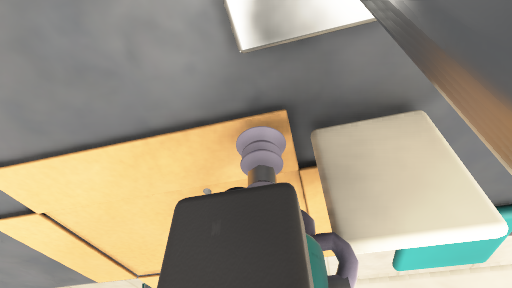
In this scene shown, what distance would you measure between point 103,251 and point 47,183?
111 millimetres

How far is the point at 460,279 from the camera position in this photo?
2339mm

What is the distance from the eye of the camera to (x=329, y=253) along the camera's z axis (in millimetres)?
263

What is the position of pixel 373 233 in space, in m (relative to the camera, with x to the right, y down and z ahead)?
(0.044, 0.034, 0.103)

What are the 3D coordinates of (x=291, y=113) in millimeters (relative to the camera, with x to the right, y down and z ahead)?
(20, -17, 151)

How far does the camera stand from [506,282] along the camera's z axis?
224.8 cm

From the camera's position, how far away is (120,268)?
282mm

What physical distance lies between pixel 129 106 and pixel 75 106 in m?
0.03

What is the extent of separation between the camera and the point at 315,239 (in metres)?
0.09

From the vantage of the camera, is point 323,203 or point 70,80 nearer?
point 70,80

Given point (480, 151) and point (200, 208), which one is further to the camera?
point (480, 151)

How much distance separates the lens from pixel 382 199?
4.38 inches

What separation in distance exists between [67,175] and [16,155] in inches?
1.28

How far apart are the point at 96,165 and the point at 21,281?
0.28m

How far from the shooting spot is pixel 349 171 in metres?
0.12

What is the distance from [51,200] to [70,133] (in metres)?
0.07

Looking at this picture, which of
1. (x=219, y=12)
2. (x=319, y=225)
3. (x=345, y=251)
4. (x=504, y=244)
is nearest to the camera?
(x=345, y=251)

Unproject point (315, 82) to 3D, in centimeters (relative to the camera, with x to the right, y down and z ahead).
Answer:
(3.0, -3.1, 13.7)

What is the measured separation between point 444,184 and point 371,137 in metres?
0.04

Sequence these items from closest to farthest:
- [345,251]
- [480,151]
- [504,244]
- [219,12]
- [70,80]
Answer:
[345,251] < [219,12] < [70,80] < [480,151] < [504,244]

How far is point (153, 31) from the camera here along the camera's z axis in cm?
11.8

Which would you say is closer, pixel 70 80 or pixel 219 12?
pixel 219 12

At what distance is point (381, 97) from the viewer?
144 mm
